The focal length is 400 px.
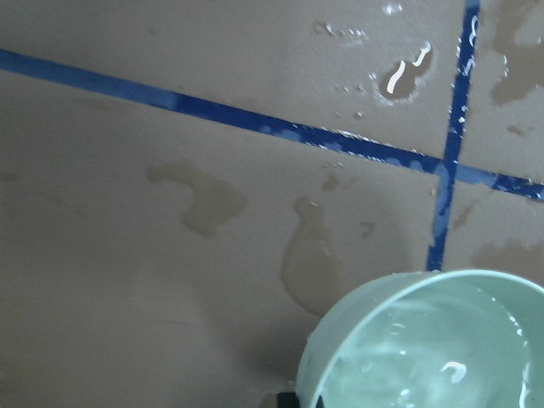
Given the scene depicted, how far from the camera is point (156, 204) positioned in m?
0.20

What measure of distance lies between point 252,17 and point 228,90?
42 mm

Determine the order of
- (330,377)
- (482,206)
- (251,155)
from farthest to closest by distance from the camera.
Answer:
(482,206) → (251,155) → (330,377)

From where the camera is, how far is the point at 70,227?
196mm

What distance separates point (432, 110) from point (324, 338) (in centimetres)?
14.7

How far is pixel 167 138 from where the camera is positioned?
0.20 m

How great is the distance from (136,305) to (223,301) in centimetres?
4.4

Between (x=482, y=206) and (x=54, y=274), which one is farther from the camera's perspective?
(x=482, y=206)

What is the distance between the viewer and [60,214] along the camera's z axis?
0.642ft

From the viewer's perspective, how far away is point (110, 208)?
0.655ft

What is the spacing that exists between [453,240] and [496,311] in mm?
55

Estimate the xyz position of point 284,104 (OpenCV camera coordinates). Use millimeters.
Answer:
(7, -56, 216)

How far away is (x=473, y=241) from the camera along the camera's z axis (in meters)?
0.23

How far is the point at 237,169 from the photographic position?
211 millimetres

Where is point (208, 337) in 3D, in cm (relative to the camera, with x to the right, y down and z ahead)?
(-3.3, 6.9, 20.7)

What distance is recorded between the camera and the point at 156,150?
204 millimetres

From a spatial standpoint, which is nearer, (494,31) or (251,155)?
(251,155)
